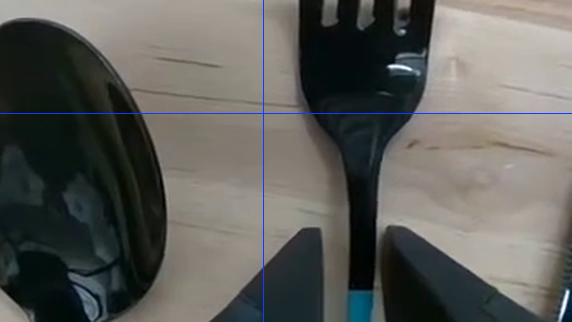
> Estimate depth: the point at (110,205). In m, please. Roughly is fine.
0.09m
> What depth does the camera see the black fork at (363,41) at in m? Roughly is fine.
0.10m
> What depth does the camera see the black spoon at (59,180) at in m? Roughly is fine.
0.09m
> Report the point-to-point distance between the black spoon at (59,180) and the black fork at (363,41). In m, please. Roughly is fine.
0.06m
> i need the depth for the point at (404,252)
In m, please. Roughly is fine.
0.09m
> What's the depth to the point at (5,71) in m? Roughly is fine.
0.08m
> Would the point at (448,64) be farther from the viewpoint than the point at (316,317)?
Yes
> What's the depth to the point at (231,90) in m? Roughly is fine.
0.11m
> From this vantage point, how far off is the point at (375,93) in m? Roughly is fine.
0.10m
